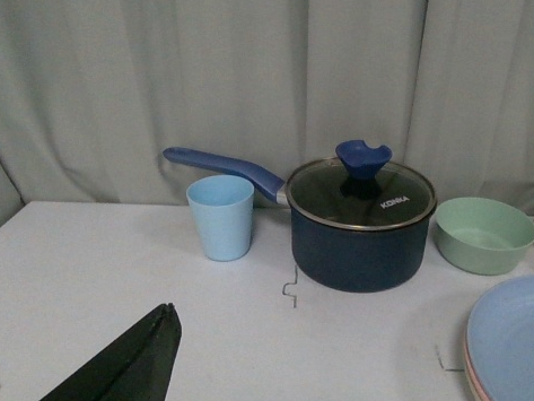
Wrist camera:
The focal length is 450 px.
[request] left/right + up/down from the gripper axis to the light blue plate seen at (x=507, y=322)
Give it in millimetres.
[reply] 183 millimetres to the right; 243 millimetres down.
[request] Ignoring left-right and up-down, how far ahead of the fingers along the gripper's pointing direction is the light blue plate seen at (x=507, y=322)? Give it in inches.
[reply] 9.8 inches.
